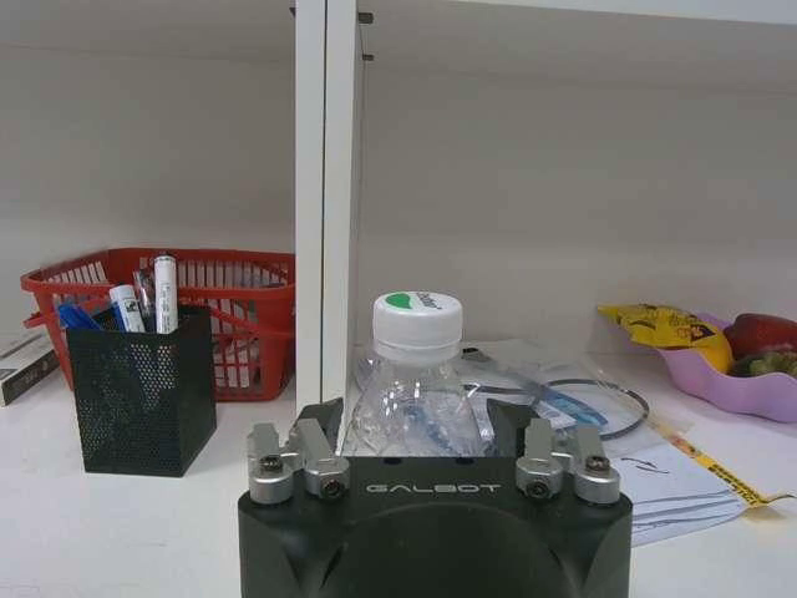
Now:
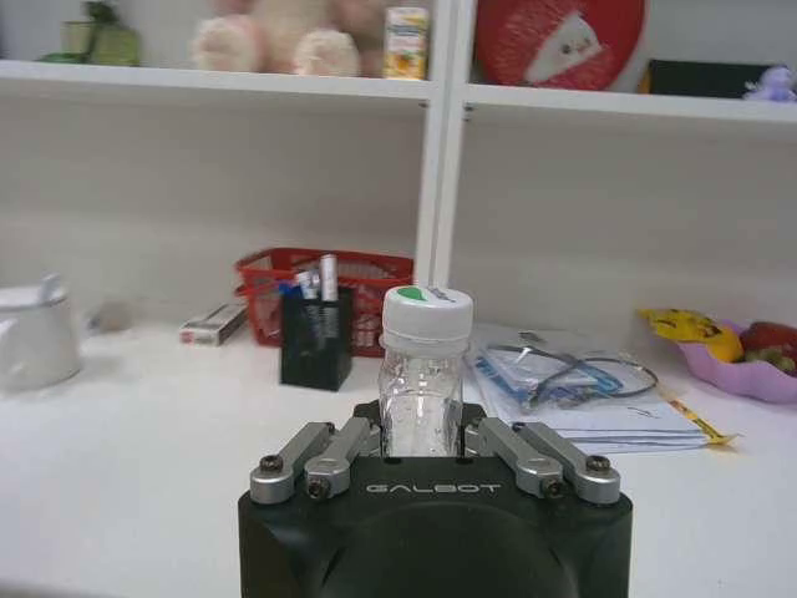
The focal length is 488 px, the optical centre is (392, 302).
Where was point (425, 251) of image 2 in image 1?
[308, 243]
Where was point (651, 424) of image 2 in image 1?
[663, 487]
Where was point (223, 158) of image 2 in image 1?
[23, 121]
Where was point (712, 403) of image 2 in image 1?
[716, 430]
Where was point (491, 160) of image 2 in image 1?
[408, 118]
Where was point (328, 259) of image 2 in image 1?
[162, 264]
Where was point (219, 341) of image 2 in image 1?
[6, 398]
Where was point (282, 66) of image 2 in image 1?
out of view
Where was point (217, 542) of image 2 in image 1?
out of view
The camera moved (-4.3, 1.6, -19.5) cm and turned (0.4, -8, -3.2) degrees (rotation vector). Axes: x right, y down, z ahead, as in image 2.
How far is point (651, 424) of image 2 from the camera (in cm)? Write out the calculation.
Match in image 1: (663, 487)
Lens distortion: small
Corrected for the turn = (663, 487) rotated by (-0.4, 8, 3.2) degrees = (749, 527)
Parallax in y = 527 − 424 = 103 px
Pixels from centre = 527 − 302 = 225 px
Depth = (focal length × move down − pixels from centre × move ahead) ÷ parallax = (488 × 1.6 − 225 × (-19.5)) ÷ 103 = (780.8 − (-4387.5)) ÷ 103 = 5168.3 ÷ 103 = 50.2 cm
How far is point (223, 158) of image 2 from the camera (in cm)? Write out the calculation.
Match in image 1: (23, 121)
Lens distortion: small
Corrected for the turn = (23, 121) rotated by (-0.4, 8, 3.2) degrees = (130, 123)
Parallax in x = 130 − 223 = -93 px
Pixels from centre = 130 − 392 = -262 px
Depth = (focal length × move right − pixels from centre × move ahead) ÷ parallax = (488 × (-4.3) − (-262) × (-19.5)) ÷ (-93) = (-2098.4 − 5109) ÷ (-93) = -7207.4 ÷ (-93) = 77.5 cm
